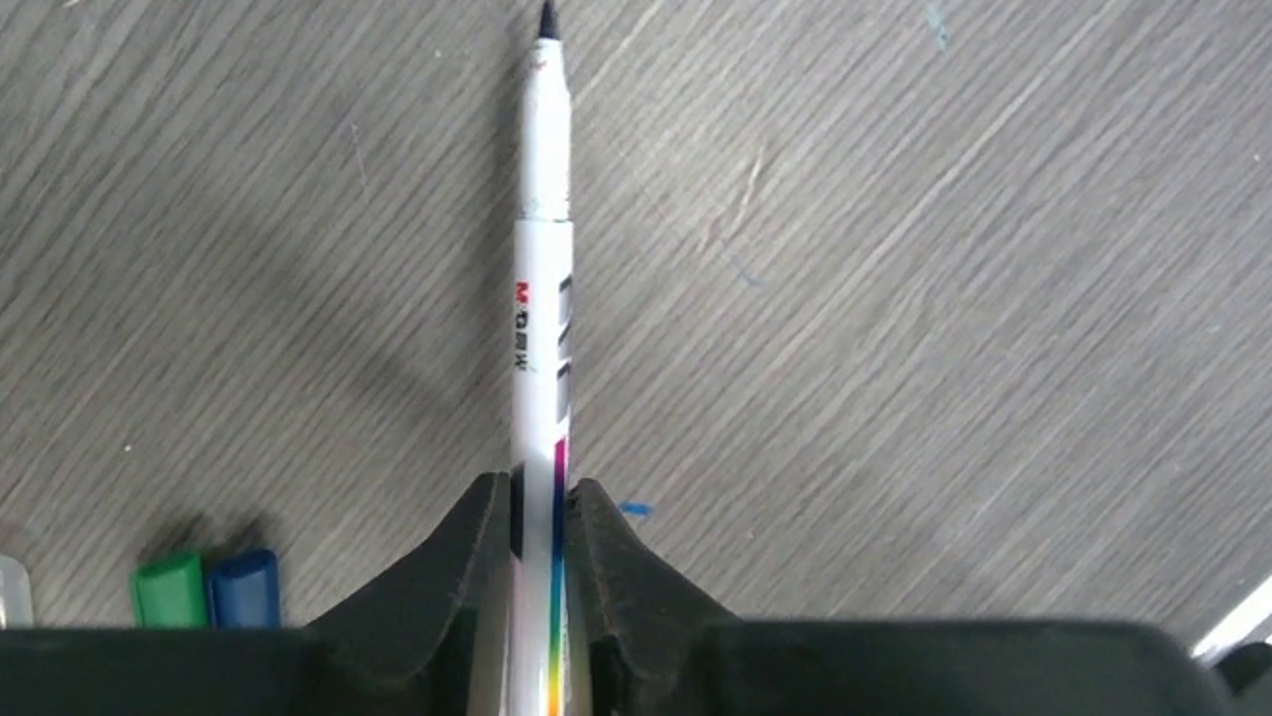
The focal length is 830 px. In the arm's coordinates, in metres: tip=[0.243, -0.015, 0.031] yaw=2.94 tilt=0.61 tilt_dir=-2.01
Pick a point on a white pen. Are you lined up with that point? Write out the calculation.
White pen: pixel (540, 423)
Spot straight below the gripper: (533, 496)
Gap right in the picture ~ -0.001 m
Gap up in the picture ~ 0.018 m
Picture right, in the arm's axes = (cos(yaw), sin(yaw)) = (cos(2.94), sin(2.94)) = (-0.980, 0.200)
Picture up, in the arm's axes = (-sin(yaw), cos(yaw)) = (-0.200, -0.980)
Move = gap right * picture right + gap up * picture up = -0.001 * (-0.980, 0.200) + 0.018 * (-0.200, -0.980) = (-0.003, -0.018) m
New position = tip + move = (0.243, -0.015) + (-0.003, -0.018) = (0.240, -0.033) m
Distance to move = sqrt((-0.003)**2 + (-0.018)**2) = 0.018 m
Lined up (within 0.02 m)? 0.018 < 0.02, so yes
